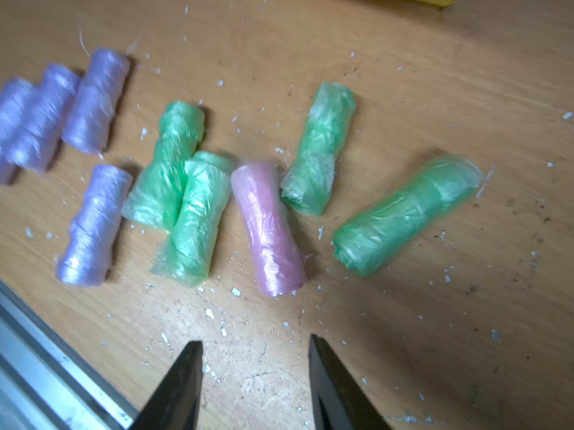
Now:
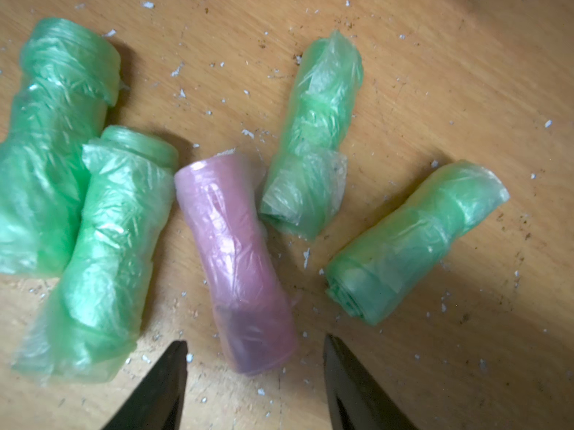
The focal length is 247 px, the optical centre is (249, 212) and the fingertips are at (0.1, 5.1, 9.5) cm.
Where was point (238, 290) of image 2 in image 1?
[264, 240]
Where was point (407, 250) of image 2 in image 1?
[387, 219]
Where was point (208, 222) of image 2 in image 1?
[247, 199]
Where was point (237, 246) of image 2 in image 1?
[263, 213]
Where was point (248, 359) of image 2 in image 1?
[269, 282]
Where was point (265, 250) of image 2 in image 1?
[284, 219]
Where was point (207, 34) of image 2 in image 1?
[254, 93]
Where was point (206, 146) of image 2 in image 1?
[251, 159]
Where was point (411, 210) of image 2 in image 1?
[396, 192]
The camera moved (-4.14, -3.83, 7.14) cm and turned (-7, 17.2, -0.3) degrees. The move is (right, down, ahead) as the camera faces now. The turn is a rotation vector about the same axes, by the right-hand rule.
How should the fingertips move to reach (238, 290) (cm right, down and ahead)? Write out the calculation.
Match in image 1: (264, 240)
Lens distortion: small
Corrected for the turn = (264, 240) rotated by (7, -17.2, 0.3) degrees = (189, 210)
Disparity in y = 210 - 290 = -80 px
Pixels from centre = 210 - 212 = -2 px
Depth = (focal length × move down - pixels from centre × move ahead) / disparity = (247 × (-3.83) - (-2) × 7.14) / (-80) = (-946.01 - (-14.28)) / (-80) = -931.73 / (-80) = 11.6 cm
Right of the camera ≈ -0.5 cm
Down from the camera ≈ 3.4 cm
From the fingertips = (right, down, depth) - fingertips = (-0.5, 3.4, 11.6) - (0.1, 5.1, 9.5) = (-0.6, -1.7, 2.1) cm
Would closing now pinch that exact spot? no
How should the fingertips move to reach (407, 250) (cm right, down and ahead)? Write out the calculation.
Match in image 1: (387, 219)
Lens distortion: small
Corrected for the turn = (387, 219) rotated by (7, -17.2, 0.3) degrees = (302, 190)
Disparity in x = 302 - 407 = -105 px
Pixels from centre = 302 - 249 = 53 px
Depth = (focal length × move right - pixels from centre × move ahead) / disparity = (247 × (-4.14) - 53 × 7.14) / (-105) = (-1022.58 - 378.42) / (-105) = -1401 / (-105) = 13.3 cm
Right of the camera = (x - centre x) × depth / focal length = (407 - 249) × 13.3 / 247 = 8.5 cm
Down from the camera = (y - centre y) × depth / focal length = (250 - 212) × 13.3 / 247 = 2.0 cm
From the fingertips = (right, down, depth) - fingertips = (8.5, 2.0, 13.3) - (0.1, 5.1, 9.5) = (8.4, -3.1, 3.8) cm
Would closing now pinch that exact spot? no
